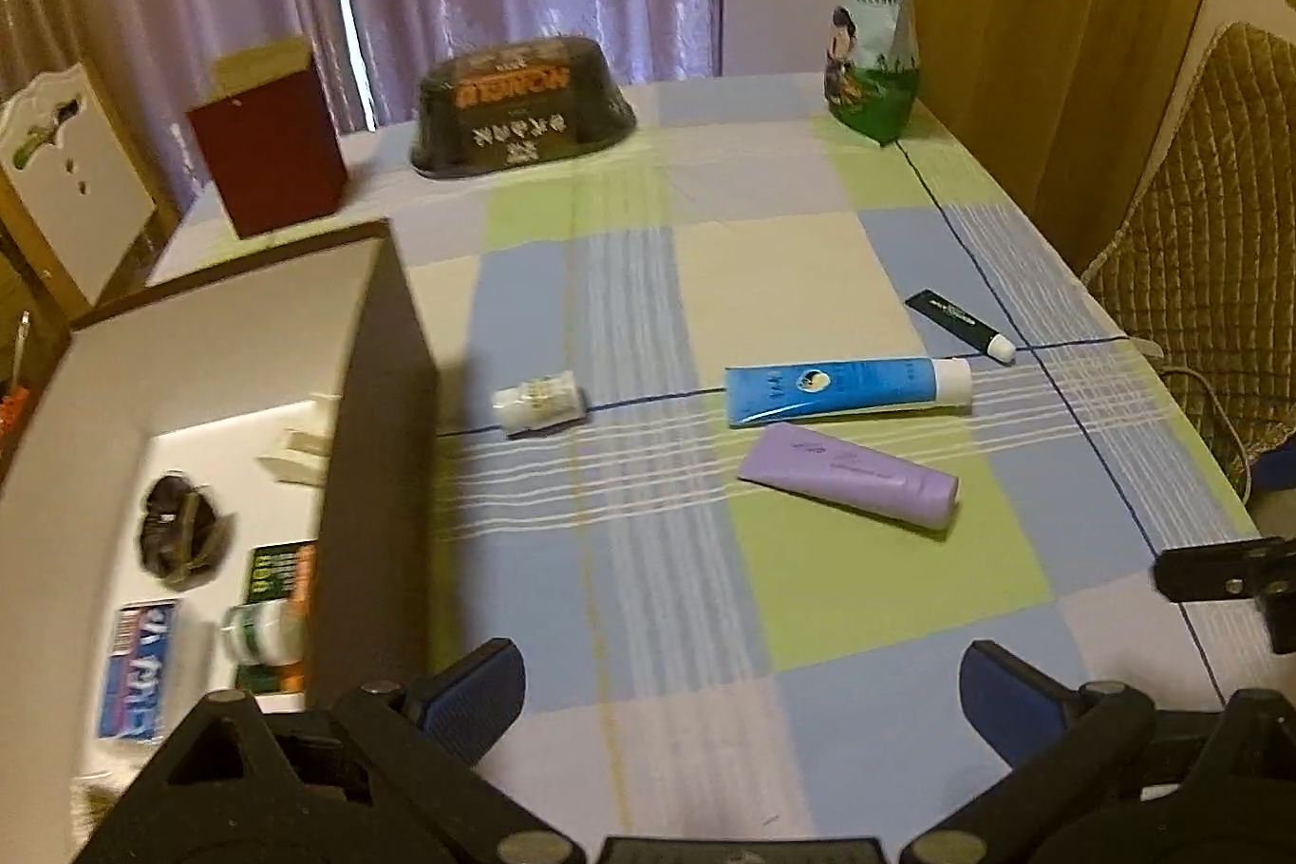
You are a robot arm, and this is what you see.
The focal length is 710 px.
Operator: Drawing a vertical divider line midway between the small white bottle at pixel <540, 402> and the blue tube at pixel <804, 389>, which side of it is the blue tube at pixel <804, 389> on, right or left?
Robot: Right
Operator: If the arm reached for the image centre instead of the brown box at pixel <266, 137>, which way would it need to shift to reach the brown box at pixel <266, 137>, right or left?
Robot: Left
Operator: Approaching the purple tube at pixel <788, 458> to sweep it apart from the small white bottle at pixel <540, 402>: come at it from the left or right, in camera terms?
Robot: Left
